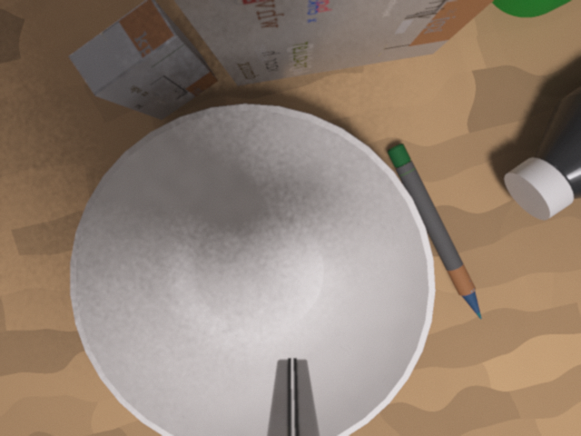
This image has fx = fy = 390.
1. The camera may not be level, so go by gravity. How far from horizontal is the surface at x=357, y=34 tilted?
Around 90 deg.
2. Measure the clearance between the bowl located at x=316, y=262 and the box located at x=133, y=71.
Around 1.5 centimetres.
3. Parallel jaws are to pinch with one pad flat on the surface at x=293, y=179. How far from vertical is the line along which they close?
Around 35 deg.
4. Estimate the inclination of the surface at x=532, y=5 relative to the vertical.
Around 2 deg.
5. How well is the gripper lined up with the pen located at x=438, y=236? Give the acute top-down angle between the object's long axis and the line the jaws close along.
Around 62 deg.
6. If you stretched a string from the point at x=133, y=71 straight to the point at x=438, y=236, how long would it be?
Around 17.7 centimetres.
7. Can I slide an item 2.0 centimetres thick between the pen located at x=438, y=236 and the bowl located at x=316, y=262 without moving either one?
Yes.
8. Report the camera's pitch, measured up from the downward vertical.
Around 7 deg.
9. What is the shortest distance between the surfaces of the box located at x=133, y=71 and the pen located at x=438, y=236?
Around 10.6 centimetres.
